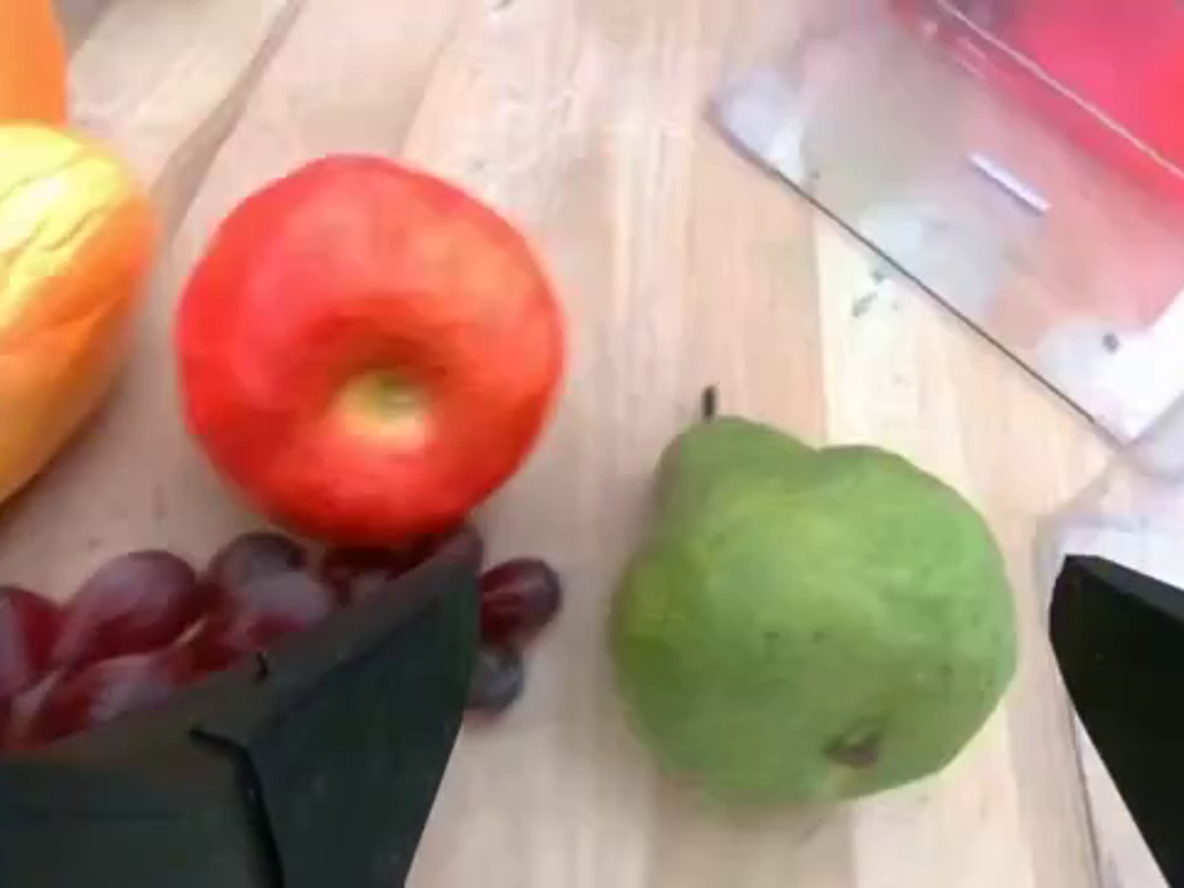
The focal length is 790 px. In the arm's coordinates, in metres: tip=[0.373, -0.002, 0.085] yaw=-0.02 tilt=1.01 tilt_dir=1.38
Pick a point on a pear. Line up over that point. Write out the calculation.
Pear: at (812, 612)
Spot straight below the gripper: (702, 656)
Error right in the picture ≈ 0.015 m
Error up in the picture ≈ 0.005 m
Picture right, in the arm's axes = (cos(yaw), sin(yaw)) = (cos(-0.02), sin(-0.02)) = (1.000, -0.020)
Picture up, in the arm's axes = (-sin(yaw), cos(yaw)) = (0.020, 1.000)
Move = error right * picture right + error up * picture up = 0.015 * (1.000, -0.020) + 0.005 * (0.020, 1.000) = (0.015, 0.005) m
New position = tip + move = (0.373, -0.002) + (0.015, 0.005) = (0.388, 0.003) m
Distance to move = sqrt(0.015^2 + 0.005^2) = 0.016 m
Lined up before the move (within 0.02 m)? 0.016 < 0.02, so yes
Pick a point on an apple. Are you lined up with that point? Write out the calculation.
Apple: at (368, 346)
Spot straight below the gripper: (702, 656)
Error right in the picture ≈ -0.064 m
Error up in the picture ≈ 0.047 m
Picture right, in the arm's axes = (cos(yaw), sin(yaw)) = (cos(-0.02), sin(-0.02)) = (1.000, -0.020)
Picture up, in the arm's axes = (-sin(yaw), cos(yaw)) = (0.020, 1.000)
Move = error right * picture right + error up * picture up = -0.064 * (1.000, -0.020) + 0.047 * (0.020, 1.000) = (-0.063, 0.048) m
New position = tip + move = (0.373, -0.002) + (-0.063, 0.048) = (0.310, 0.046) m
Distance to move = sqrt((-0.063)^2 + 0.048^2) = 0.079 m
Lined up (within 0.02 m)? 0.079 >= 0.02, so no
